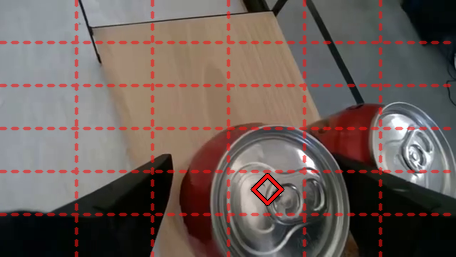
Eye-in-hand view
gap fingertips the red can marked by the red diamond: 2.8 centimeters
